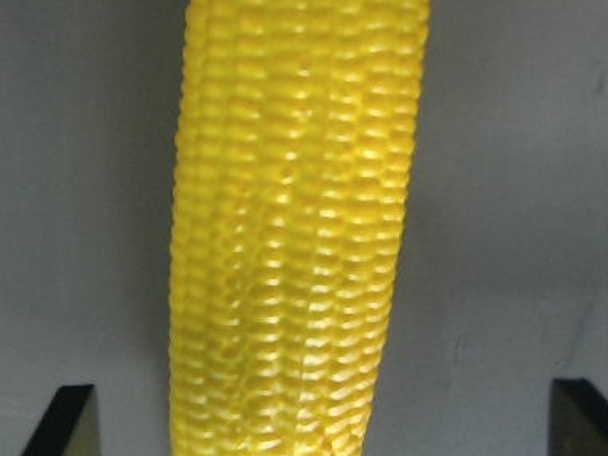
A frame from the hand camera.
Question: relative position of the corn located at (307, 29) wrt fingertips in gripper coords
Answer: 0.3 cm left / 8.0 cm up / 1.2 cm back

